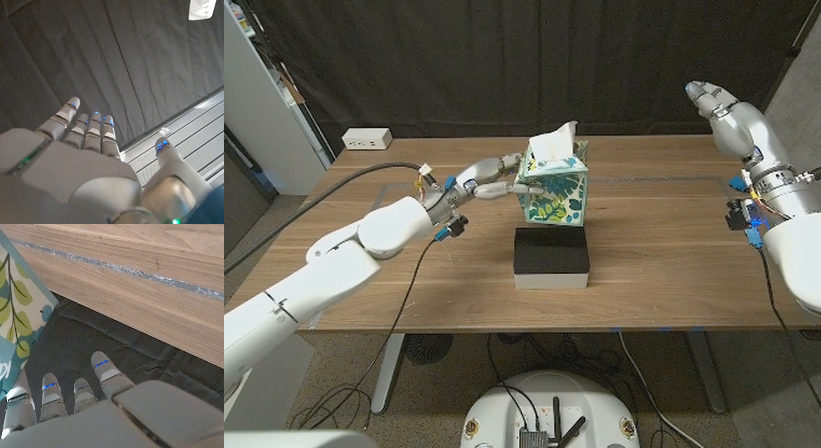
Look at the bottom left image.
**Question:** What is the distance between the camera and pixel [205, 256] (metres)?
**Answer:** about 0.337 m

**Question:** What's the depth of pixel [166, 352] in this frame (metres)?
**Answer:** about 0.657 m

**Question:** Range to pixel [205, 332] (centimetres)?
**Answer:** about 50.3 cm

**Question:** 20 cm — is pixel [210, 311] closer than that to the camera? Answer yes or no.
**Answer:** no

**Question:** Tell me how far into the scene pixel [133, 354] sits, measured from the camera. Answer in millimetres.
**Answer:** about 677 mm

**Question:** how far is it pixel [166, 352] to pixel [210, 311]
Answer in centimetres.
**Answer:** about 23.5 cm

